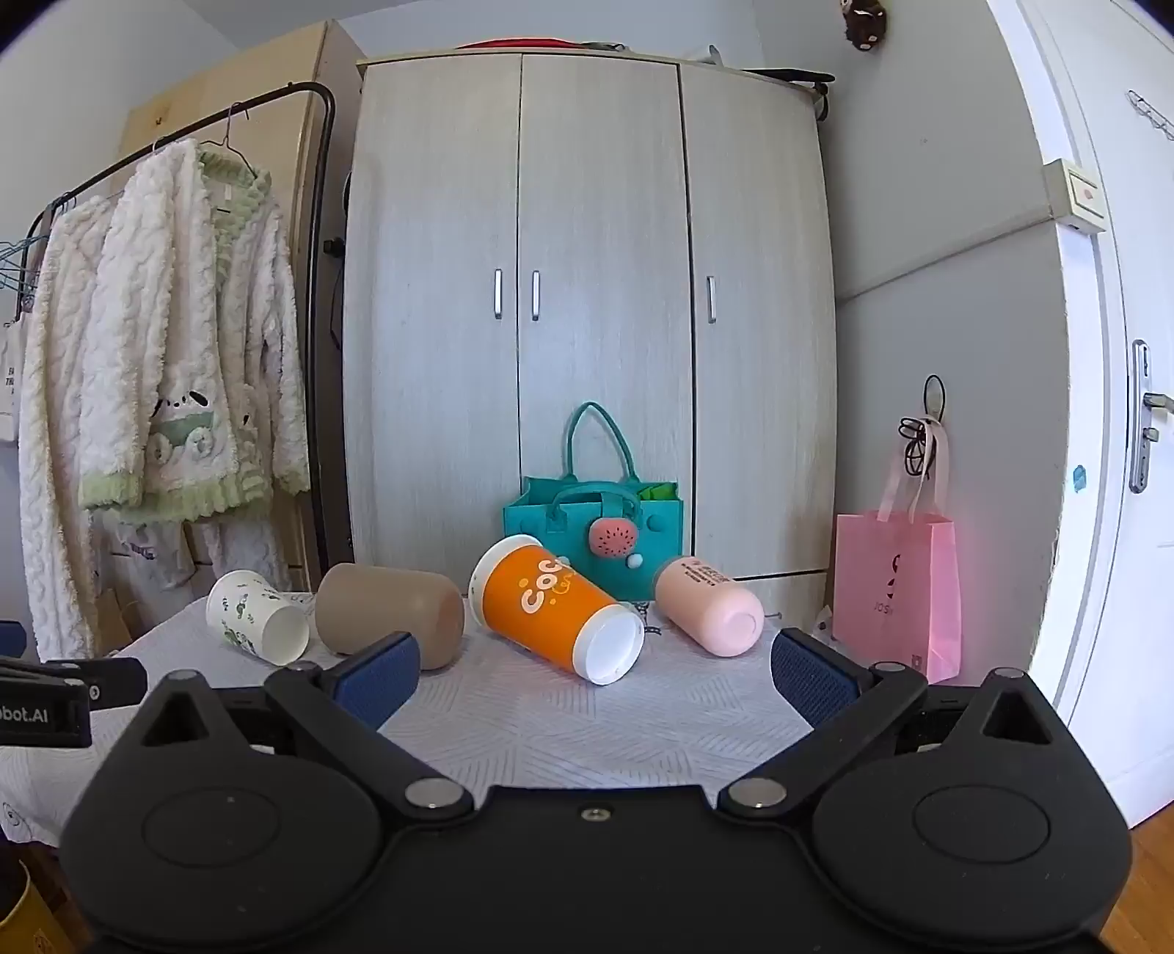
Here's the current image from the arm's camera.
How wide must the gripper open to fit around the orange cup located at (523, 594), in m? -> 0.067 meters.
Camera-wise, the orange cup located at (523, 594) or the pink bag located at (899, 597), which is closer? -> The orange cup.
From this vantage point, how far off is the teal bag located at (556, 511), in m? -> 0.875 meters.
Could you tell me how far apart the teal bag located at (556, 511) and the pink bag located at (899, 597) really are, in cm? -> 60.0 centimeters.
